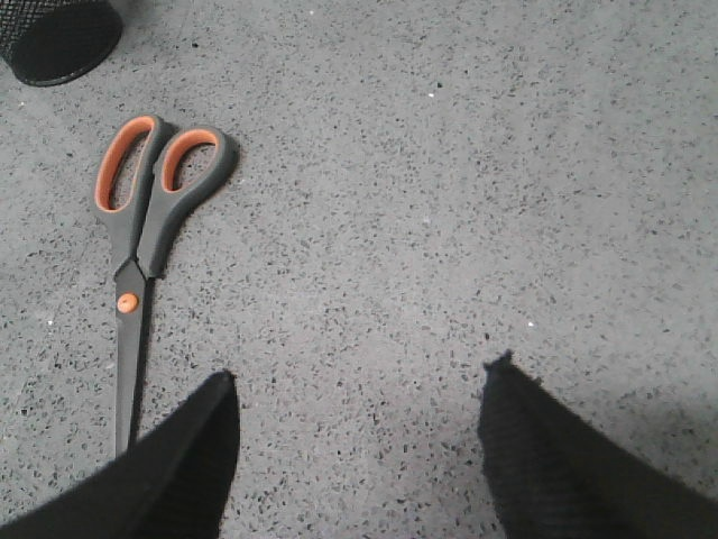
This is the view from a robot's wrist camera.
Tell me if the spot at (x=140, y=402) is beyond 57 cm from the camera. no
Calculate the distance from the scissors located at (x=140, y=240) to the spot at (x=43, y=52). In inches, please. 7.0 in
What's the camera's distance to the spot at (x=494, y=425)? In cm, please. 10.7 cm
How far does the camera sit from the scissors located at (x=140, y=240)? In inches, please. 11.3 in
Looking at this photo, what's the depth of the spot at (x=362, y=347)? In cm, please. 24.7 cm
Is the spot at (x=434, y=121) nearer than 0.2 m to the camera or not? no
